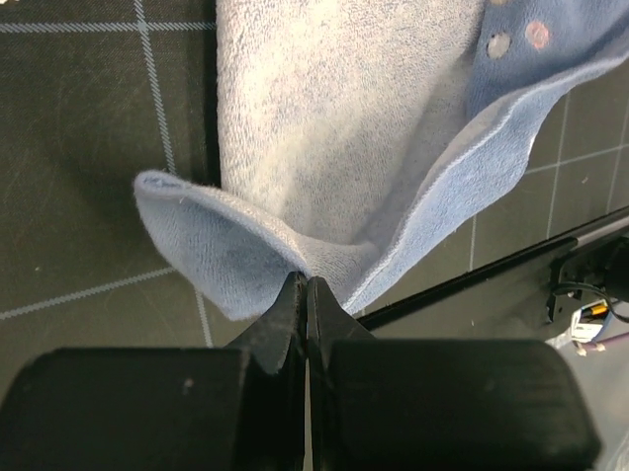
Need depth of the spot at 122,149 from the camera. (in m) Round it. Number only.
0.17
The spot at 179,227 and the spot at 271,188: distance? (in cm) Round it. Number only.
6
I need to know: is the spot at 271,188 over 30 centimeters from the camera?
no
